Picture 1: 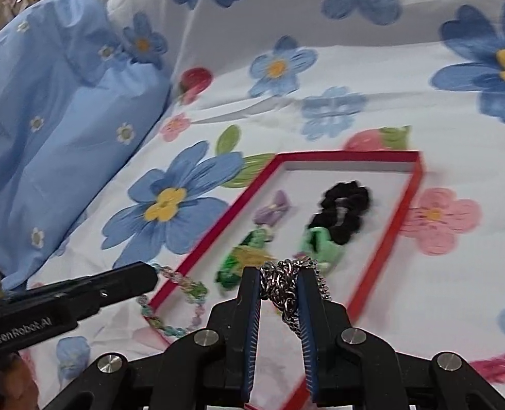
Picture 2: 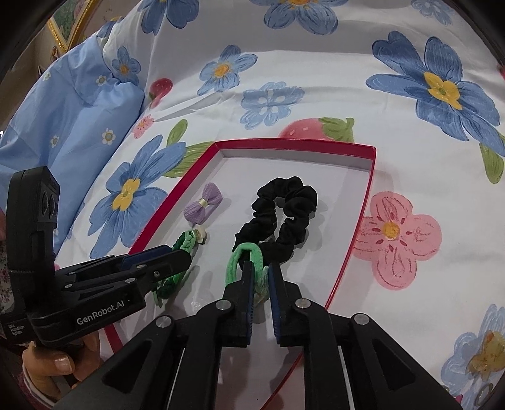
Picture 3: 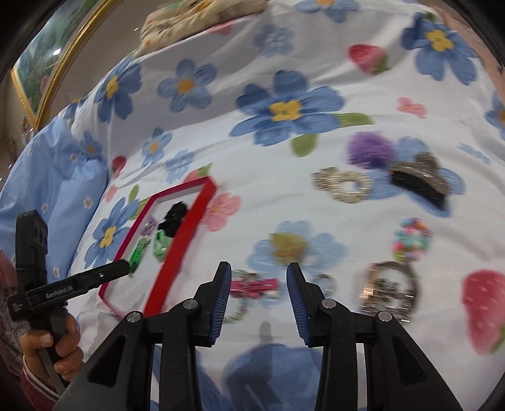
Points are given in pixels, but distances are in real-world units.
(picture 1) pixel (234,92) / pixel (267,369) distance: 53.1 cm.
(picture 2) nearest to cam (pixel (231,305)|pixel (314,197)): Pixel (231,305).
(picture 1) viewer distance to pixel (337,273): 28.0 cm.
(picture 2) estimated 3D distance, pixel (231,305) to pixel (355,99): 27.0 cm.
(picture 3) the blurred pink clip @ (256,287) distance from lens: 20.2 cm.
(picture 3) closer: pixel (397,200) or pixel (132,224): Pixel (397,200).
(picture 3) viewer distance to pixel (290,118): 40.5 cm.
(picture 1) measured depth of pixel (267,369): 23.9 cm.
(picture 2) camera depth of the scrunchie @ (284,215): 16.5 cm.
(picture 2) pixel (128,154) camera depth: 39.4 cm.
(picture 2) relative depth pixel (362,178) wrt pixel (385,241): 3.4 cm.
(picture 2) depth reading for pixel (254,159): 23.6 cm.
